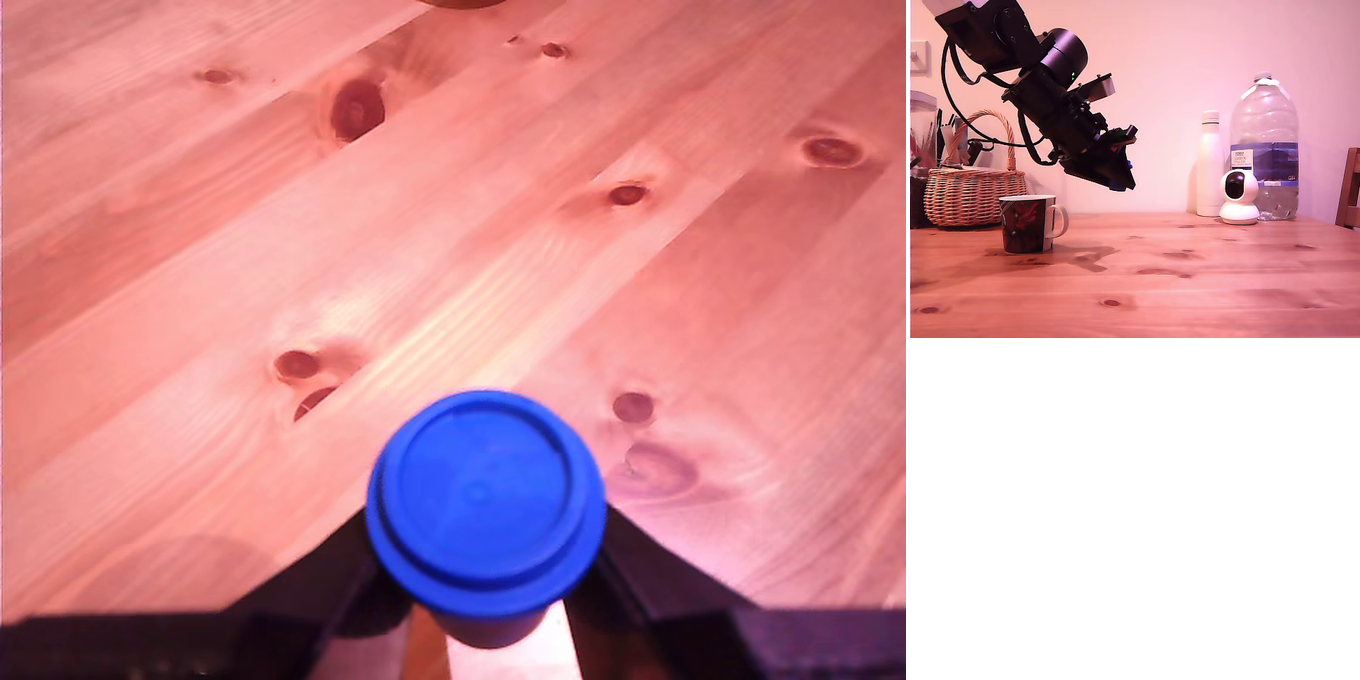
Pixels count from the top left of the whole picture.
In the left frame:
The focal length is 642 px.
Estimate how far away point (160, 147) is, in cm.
29.3
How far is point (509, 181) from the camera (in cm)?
29.1
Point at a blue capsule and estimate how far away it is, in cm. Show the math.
Position in the image: (486, 507)
Opposite edges: (367, 505), (604, 505)
Size in pixels = 604 - 367 = 237 px
Real size ≈ 3.2 cm
Depth = focal length * real size / size in pixels = 642 * 3.2 / 237 = 8.7 cm
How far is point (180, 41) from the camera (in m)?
0.33
